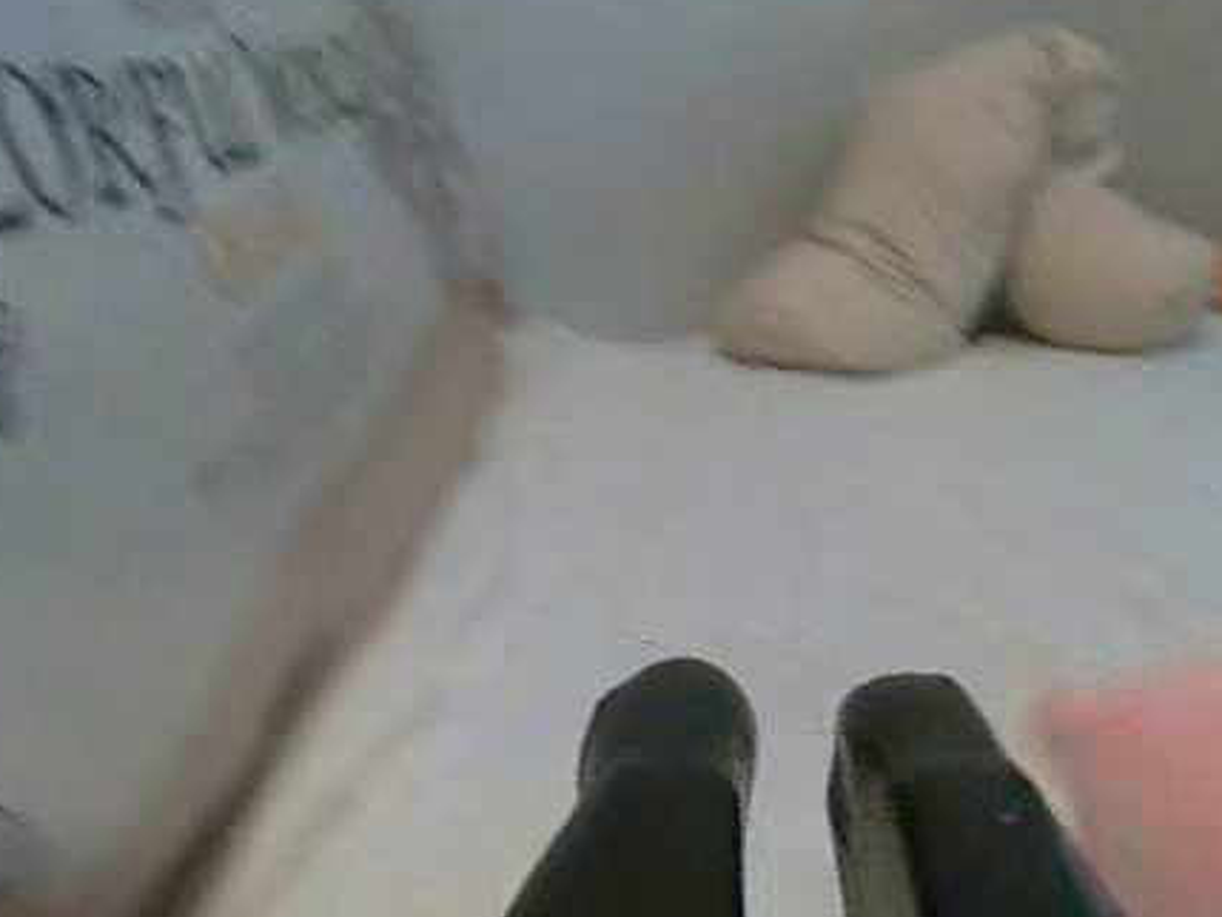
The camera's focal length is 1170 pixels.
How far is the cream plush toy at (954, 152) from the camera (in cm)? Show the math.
Physical span ≈ 24.4 cm
Endpoints: (946, 57), (970, 329)
Apparent span = sqrt((970 - 946)^2 + (329 - 57)^2) = 273 px
Depth = focal length * physical span / apparent span = 1170 * 24.4 / 273 = 104.6 cm
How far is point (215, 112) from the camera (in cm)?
61.6
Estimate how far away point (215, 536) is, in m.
0.529
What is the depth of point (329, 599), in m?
0.614
